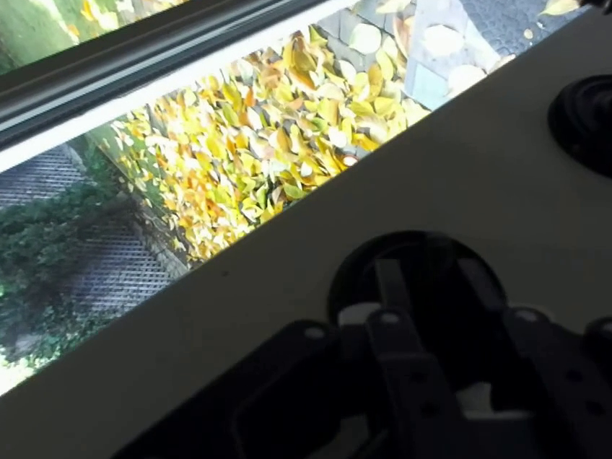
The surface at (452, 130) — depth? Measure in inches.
Maybe 10 inches.
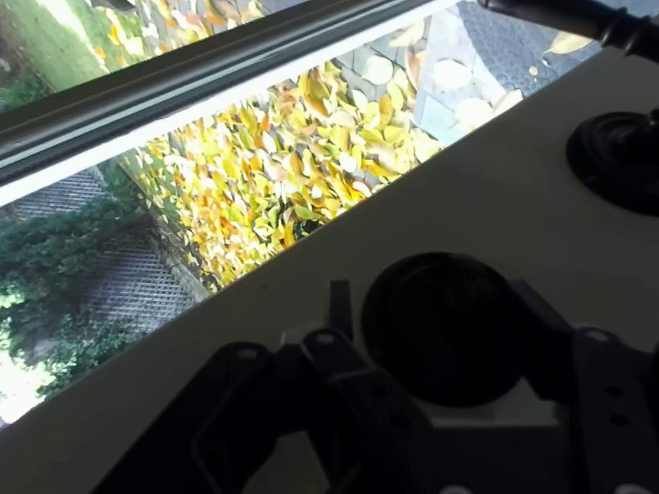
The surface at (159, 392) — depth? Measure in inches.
Maybe 7 inches.
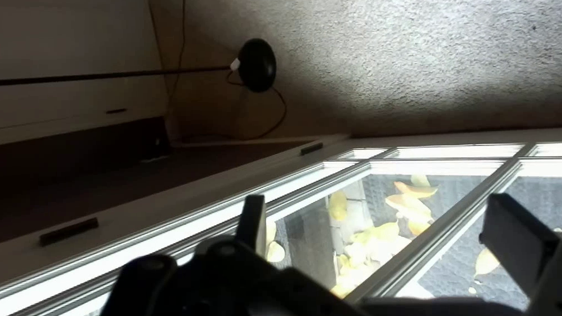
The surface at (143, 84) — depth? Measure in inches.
Maybe 106 inches.
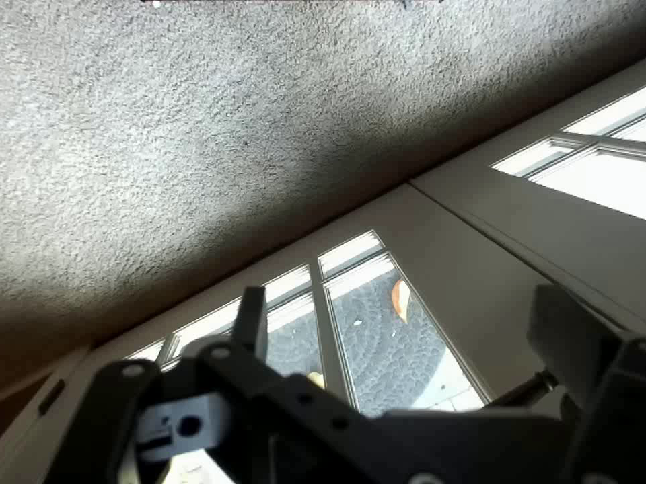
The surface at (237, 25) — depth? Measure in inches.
Maybe 48 inches.
